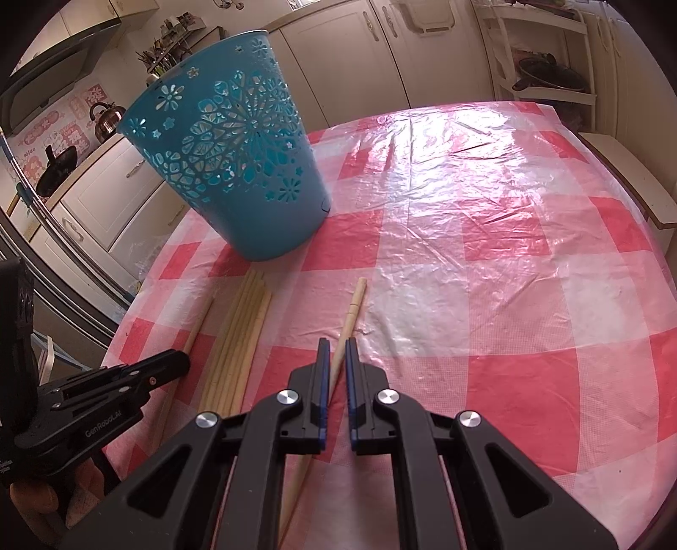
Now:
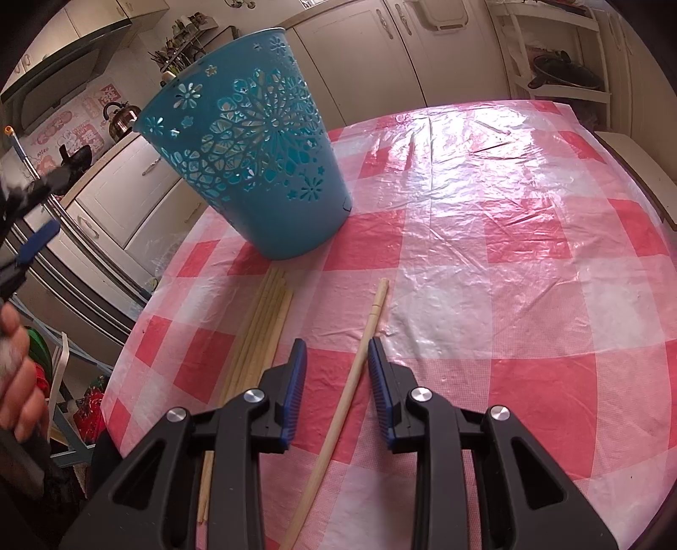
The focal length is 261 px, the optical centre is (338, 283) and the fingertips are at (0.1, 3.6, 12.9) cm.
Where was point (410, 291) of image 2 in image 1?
[387, 290]
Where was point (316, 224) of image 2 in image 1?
[294, 225]
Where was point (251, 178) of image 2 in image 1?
[230, 179]
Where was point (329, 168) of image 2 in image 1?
[307, 169]
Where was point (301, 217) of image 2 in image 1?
[279, 218]
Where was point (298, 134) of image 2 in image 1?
[279, 135]
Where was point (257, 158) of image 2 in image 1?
[237, 158]
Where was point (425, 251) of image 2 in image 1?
[401, 250]
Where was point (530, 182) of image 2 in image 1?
[509, 182]
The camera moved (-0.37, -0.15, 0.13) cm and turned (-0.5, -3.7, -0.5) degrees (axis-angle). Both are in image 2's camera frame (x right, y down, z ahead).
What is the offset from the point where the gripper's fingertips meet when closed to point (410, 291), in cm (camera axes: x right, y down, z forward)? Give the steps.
Match in image 1: (387, 290)
Lens distortion: small
Without the rotation = (387, 290) rotated by (0.5, 3.7, 0.5) degrees = (405, 288)
Shift in x = 405 - 410 = -5 px, too small to triangulate
Depth ≈ 14.3 cm
Right of the camera = (x - centre x) × depth / focal length = (410 - 338) × 14.3 / 261 = 3.9 cm
Down from the camera = (y - centre y) × depth / focal length = (291 - 283) × 14.3 / 261 = 0.4 cm
From the fingertips = (right, down, depth) - fingertips = (3.9, 0.4, 14.3) - (0.1, 3.6, 12.9) = (3.8, -3.2, 1.4) cm
Would the fingertips close on that exact spot? no
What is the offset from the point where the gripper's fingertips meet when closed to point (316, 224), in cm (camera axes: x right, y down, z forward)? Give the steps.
Match in image 1: (294, 225)
Lens distortion: small
Without the rotation = (294, 225) rotated by (0.5, 3.7, 0.5) degrees = (312, 223)
Shift in x = 312 - 316 = -4 px, too small to triangulate
Depth ≈ 19.0 cm
Right of the camera = (x - centre x) × depth / focal length = (316 - 338) × 19.0 / 261 = -1.6 cm
Down from the camera = (y - centre y) × depth / focal length = (224 - 283) × 19.0 / 261 = -4.3 cm
From the fingertips = (right, down, depth) - fingertips = (-1.6, -4.3, 19.0) - (0.1, 3.6, 12.9) = (-1.7, -7.9, 6.1) cm
Would the fingertips close on that exact spot? no
